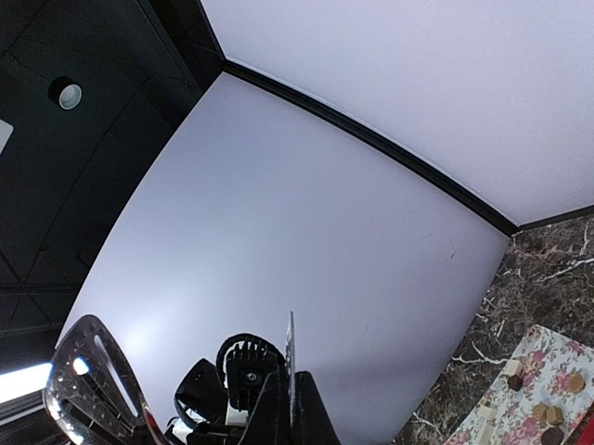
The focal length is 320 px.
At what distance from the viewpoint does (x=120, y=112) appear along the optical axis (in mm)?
2762

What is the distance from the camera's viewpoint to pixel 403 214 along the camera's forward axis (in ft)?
2.494

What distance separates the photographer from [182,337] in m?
0.745

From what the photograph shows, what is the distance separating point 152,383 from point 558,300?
937 mm

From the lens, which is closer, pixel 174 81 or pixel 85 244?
pixel 174 81

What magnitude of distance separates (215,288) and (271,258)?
6.25 inches

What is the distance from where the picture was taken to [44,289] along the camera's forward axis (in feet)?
8.482

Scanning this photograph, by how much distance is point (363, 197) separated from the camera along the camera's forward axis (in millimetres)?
776

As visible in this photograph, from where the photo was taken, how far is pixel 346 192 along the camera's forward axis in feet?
2.565

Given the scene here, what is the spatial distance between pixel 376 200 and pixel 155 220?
1.901ft

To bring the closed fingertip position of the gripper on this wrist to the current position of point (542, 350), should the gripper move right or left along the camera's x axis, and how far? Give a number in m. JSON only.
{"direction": "right", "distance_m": 0.405}

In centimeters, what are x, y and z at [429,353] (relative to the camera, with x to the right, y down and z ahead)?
(34.8, 32.2, 68.7)

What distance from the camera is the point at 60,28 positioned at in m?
1.656

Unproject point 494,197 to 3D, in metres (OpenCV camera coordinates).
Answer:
(0.509, -0.062, 0.672)

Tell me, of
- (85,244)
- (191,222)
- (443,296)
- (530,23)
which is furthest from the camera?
(85,244)

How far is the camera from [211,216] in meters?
0.796

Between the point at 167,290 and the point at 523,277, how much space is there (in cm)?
84.1

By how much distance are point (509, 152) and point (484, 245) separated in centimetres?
30.8

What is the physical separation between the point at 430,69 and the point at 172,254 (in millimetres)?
719

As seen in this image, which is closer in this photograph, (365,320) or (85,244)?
(365,320)

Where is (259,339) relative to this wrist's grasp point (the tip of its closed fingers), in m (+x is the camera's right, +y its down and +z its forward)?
(-0.021, 0.033, 0.126)

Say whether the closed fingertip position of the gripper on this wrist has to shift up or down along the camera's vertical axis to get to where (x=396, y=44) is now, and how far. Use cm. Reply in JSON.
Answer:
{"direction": "up", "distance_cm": 35.3}

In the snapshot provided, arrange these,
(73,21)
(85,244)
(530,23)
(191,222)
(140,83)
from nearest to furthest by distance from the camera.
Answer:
1. (530,23)
2. (191,222)
3. (73,21)
4. (140,83)
5. (85,244)

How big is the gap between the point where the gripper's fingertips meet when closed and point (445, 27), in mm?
486

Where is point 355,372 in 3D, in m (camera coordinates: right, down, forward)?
(0.163, 0.359, 0.697)

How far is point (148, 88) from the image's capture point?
9.683ft

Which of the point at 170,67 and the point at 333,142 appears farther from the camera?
the point at 170,67
